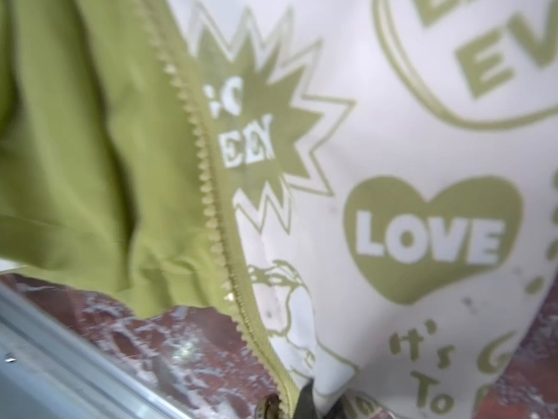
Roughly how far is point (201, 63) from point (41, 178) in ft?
0.311

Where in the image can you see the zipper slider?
[269,412]

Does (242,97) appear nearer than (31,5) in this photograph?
Yes

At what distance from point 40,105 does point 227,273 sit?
0.089 metres

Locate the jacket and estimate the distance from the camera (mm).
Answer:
[406,103], 56 mm

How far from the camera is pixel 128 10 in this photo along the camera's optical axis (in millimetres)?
98

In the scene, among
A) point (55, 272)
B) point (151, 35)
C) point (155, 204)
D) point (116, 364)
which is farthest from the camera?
point (116, 364)

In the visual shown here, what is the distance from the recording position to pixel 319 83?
2.54 inches

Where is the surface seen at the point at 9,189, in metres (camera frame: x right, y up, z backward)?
(-0.113, 0.007, -0.140)

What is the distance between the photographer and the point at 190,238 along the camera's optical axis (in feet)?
0.382

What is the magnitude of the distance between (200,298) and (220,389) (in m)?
0.063

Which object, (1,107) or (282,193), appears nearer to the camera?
(282,193)

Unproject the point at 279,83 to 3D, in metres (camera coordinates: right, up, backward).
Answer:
(0.001, 0.027, -0.071)

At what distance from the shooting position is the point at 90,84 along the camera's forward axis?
116 mm

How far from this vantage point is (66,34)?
0.112 meters

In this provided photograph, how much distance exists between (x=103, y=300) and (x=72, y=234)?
6.3 cm

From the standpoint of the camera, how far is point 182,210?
112 millimetres

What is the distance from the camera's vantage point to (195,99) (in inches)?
3.70

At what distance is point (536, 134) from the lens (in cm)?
5.0
